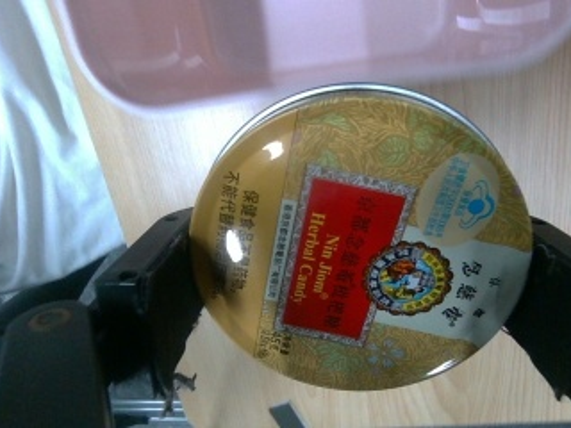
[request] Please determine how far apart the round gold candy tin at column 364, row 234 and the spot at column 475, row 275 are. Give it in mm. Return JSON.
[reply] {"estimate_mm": 25}
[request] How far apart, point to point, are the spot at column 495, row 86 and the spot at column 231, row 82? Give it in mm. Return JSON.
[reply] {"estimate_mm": 165}
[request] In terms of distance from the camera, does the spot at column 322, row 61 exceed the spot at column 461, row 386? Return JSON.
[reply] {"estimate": false}
